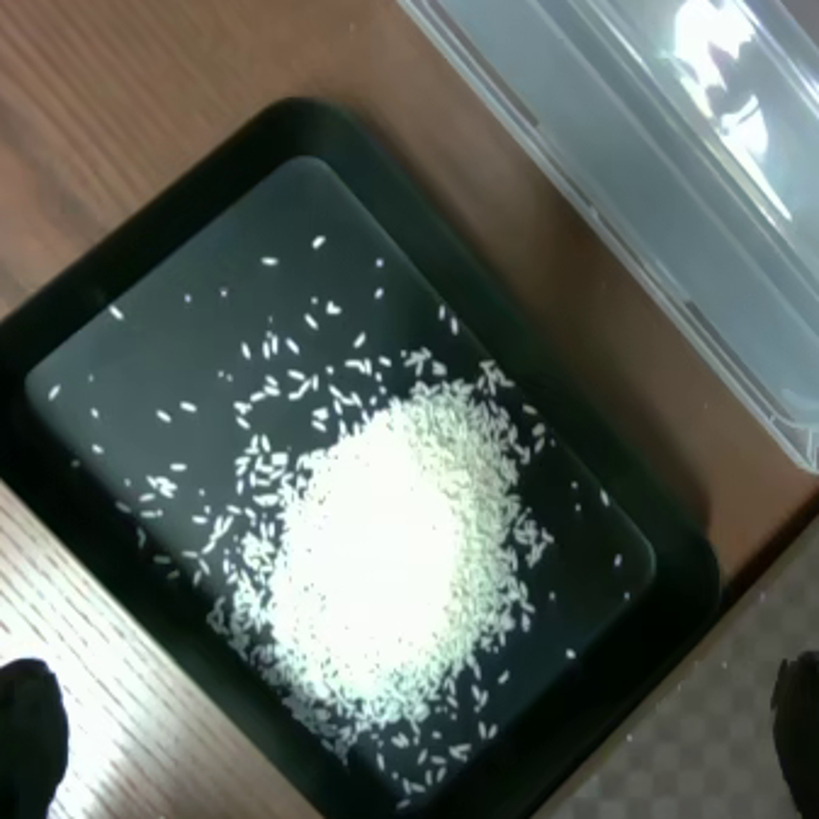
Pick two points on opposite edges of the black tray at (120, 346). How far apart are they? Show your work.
Real size ≈ 29.0 cm
Edge pixels: (115, 232), (596, 740)
Apparent size = √((596 - 115)² + (740 - 232)²) = 700 px
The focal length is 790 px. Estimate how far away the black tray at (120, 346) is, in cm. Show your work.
Distance from the camera = focal length · real size / apparent size = 790 · 29.0 / 700 = 32.7 cm
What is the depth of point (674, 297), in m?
0.36
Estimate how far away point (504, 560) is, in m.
0.35
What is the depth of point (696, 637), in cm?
34.8
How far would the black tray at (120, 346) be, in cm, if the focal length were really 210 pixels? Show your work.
Distance from the camera = focal length · real size / apparent size = 210 · 29.0 / 700 = 8.7 cm
